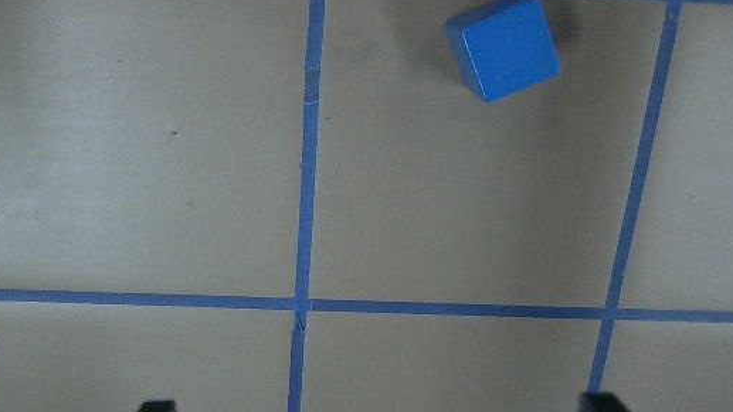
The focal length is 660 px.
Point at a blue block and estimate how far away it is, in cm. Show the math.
Pixel: (502, 46)
Opposite edges: (459, 63), (548, 30)
Apparent span = sqrt((548 - 459)^2 + (63 - 30)^2) = 95 px
Physical span: about 5.5 cm
Depth = focal length * physical span / apparent span = 660 * 5.5 / 95 = 38.2 cm
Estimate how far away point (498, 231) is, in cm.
48.2
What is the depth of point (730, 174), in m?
0.47
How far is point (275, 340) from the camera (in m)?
0.50
